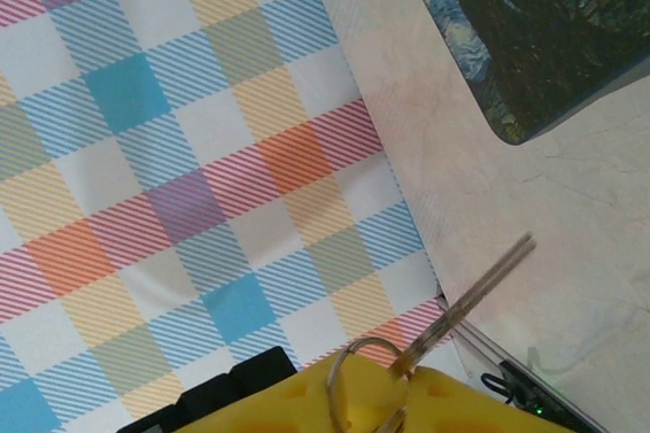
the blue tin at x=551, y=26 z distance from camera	122 mm
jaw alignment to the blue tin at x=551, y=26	Right: 50 mm; up: 67 mm
